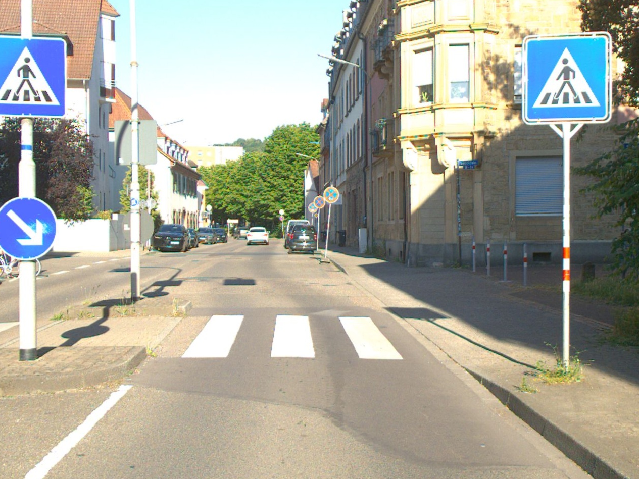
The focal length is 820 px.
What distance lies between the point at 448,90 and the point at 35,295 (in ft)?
59.7

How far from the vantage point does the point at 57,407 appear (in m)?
7.48

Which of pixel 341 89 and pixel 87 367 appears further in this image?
pixel 341 89

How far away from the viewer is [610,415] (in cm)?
643

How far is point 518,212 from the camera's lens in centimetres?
2592

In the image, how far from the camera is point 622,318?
1038cm

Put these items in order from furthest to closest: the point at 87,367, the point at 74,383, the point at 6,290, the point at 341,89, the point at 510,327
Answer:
the point at 341,89 → the point at 6,290 → the point at 510,327 → the point at 87,367 → the point at 74,383

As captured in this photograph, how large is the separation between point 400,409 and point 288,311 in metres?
7.03

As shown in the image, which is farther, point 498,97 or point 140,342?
point 498,97

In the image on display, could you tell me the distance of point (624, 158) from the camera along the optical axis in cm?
990

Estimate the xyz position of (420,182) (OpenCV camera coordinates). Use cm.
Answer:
(332, -180, 2676)

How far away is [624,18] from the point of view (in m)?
8.68

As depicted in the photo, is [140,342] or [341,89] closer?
[140,342]

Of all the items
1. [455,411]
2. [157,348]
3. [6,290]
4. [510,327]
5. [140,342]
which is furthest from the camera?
[6,290]

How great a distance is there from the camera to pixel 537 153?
25.6 metres

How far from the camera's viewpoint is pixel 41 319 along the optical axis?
13.8m

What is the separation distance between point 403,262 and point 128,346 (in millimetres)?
18891

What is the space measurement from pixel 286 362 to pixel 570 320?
5.22 metres

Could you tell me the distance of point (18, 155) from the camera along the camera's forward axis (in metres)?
41.7

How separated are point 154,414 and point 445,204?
20092 millimetres

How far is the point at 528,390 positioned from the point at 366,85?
3548 centimetres

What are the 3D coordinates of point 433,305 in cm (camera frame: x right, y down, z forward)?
(212, 117, 1512)

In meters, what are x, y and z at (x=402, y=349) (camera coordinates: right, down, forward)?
(1.03, 1.30, 10.17)
